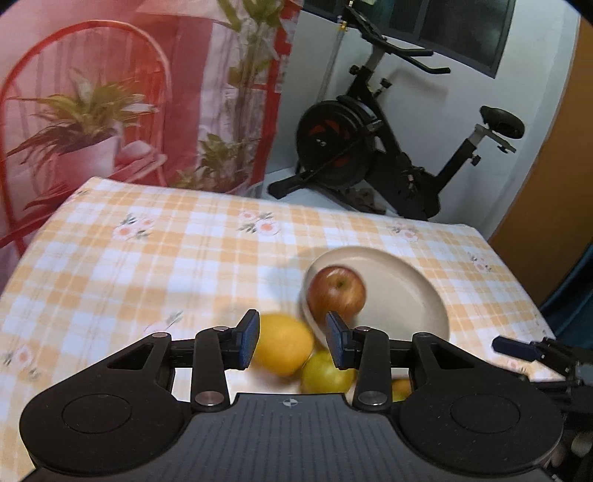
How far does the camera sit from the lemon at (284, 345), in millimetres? 225 millimetres.
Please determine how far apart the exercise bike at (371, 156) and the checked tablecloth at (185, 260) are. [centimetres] 115 centimetres.
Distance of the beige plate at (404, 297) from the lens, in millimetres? 358 millimetres.
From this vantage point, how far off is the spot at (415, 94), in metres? 1.19 metres.
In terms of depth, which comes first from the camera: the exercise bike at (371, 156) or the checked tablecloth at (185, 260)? The checked tablecloth.
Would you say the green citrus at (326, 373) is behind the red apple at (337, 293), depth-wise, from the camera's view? No.
